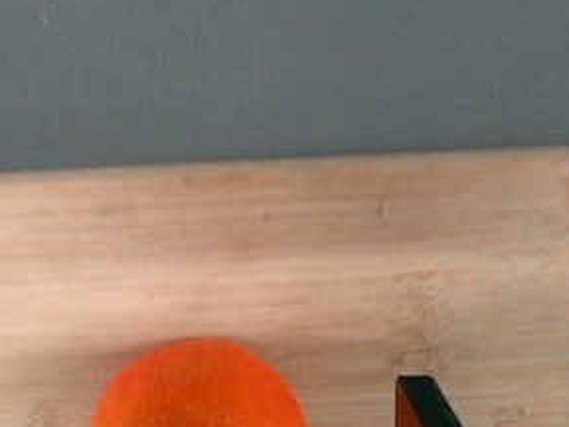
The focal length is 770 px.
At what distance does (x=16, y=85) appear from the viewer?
0.773 ft

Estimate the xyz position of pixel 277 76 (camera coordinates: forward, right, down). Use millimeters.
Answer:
(244, -2, -44)

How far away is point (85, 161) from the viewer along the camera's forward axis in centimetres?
24.5

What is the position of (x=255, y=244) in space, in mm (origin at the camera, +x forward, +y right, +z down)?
(244, -9, 9)

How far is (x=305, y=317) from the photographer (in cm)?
25.2

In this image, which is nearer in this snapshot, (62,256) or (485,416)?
(62,256)

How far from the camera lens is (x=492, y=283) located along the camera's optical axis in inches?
10.00

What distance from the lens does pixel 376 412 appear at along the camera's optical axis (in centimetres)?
26.3

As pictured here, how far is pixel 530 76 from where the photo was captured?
9.95 inches

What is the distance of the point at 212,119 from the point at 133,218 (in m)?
0.04

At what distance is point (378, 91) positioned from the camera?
249 millimetres

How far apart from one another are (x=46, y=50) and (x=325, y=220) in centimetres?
10.3

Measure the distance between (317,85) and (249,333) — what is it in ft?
0.27

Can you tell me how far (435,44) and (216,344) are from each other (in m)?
0.12

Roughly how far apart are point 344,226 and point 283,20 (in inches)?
2.67

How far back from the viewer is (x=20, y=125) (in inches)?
9.41

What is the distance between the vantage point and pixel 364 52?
245 mm

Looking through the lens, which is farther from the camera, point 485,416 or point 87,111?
point 485,416

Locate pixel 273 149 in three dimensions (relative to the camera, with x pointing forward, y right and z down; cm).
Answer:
(25.0, -0.4, -2.1)

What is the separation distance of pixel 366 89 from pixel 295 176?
0.124ft
